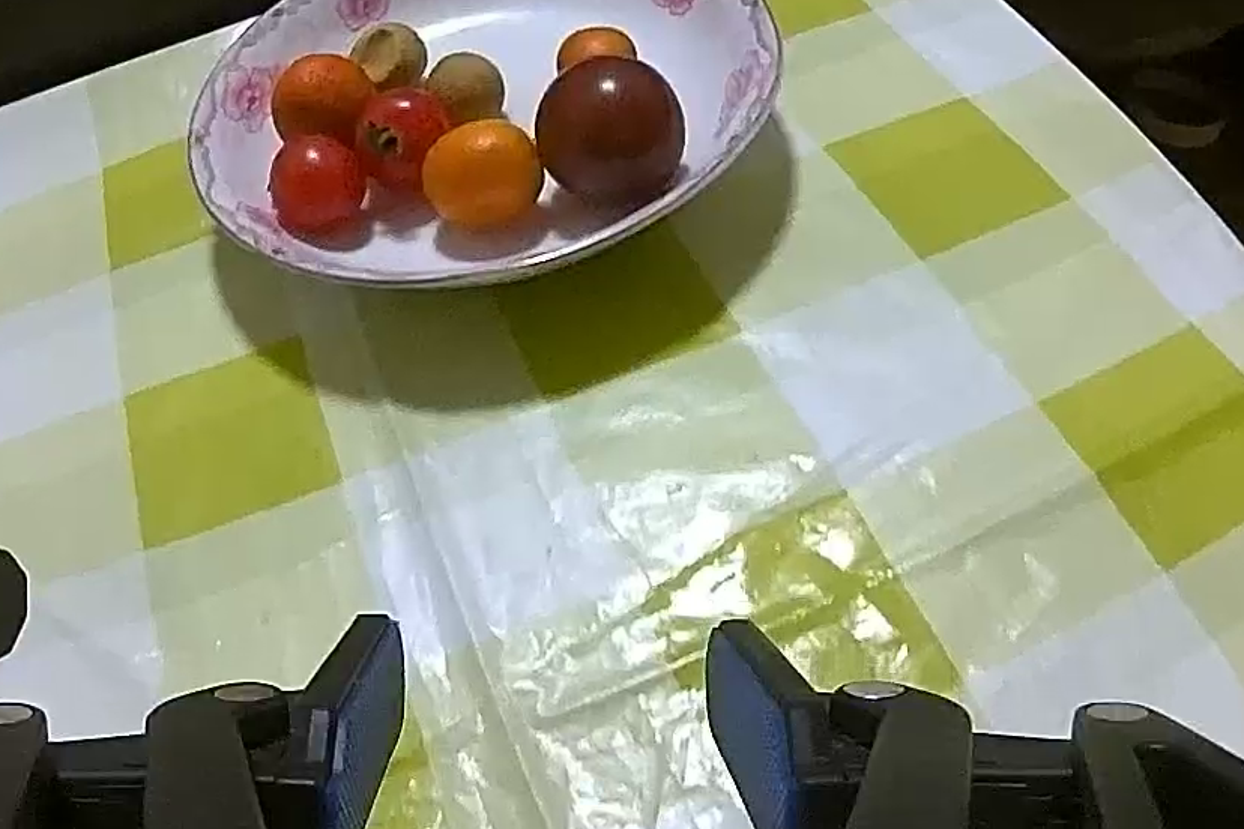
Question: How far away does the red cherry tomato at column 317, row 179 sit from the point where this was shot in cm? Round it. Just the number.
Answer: 31

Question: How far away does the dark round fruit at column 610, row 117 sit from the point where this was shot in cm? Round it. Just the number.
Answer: 29

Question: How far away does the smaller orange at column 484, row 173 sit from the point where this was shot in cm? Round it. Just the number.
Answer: 30

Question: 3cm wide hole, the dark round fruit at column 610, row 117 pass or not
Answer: No.

